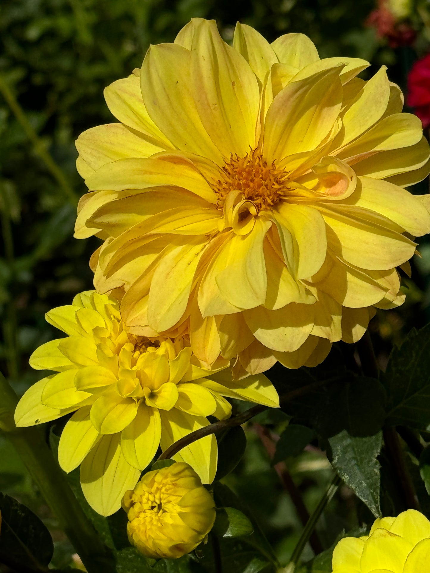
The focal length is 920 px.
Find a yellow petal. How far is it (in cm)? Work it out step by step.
Position in the image: (223, 91)
Endpoints: (204, 20), (242, 155)
Size in the image = √((242 − 204)² + (155 − 20)²) = 140 px
Real size ≈ 5.3 cm
Depth = focal length × real size ÷ size in the image = 920 × 5.3 ÷ 140 = 34.8 cm
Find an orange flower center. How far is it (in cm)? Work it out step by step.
Position in the image: (253, 180)
Endpoints: (225, 175), (289, 187)
Size in the image = √((289 − 225)² + (187 − 175)²) = 65 px
Real size ≈ 2.5 cm
Depth = focal length × real size ÷ size in the image = 920 × 2.5 ÷ 65 = 35.4 cm
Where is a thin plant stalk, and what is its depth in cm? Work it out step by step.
Position in the image: (314, 519)
Endpoints: (289, 569), (337, 475)
Size in the image = √((337 − 289)² + (569 − 475)²) = 106 px
Real size ≈ 4.5 cm
Depth = focal length × real size ÷ size in the image = 920 × 4.5 ÷ 106 = 39.1 cm
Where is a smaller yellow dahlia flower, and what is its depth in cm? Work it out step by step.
Position in the image: (127, 399)
Endpoints: (31, 364), (276, 406)
Size in the image = √((276 − 31)² + (406 − 364)²) = 249 px
Real size ≈ 9.5 cm
Depth = focal length × real size ÷ size in the image = 920 × 9.5 ÷ 249 = 35.1 cm
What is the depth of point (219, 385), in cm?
35.1
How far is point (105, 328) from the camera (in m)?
0.37
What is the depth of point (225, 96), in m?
0.35
